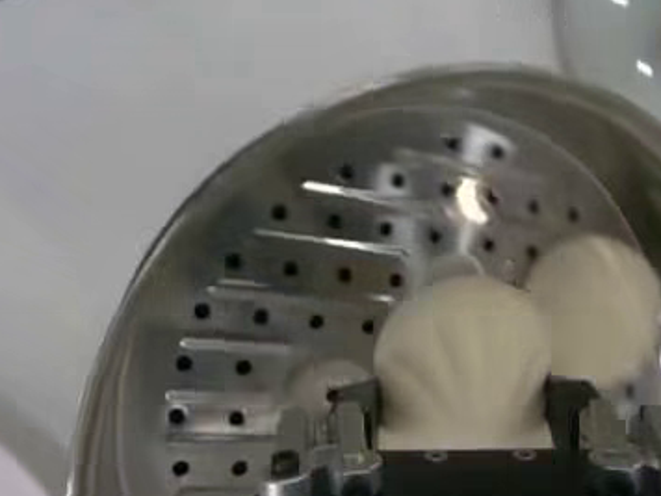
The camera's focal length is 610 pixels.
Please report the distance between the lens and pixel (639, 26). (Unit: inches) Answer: It's about 18.3 inches away.
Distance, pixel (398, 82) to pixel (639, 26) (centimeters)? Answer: It's about 36.7 centimeters.
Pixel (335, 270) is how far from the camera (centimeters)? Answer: I'd estimate 28.2 centimeters.
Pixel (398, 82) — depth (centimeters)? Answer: Roughly 20.5 centimeters.
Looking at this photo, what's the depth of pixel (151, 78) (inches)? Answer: Roughly 15.8 inches.
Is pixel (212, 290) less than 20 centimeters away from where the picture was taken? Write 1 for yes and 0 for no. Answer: 0
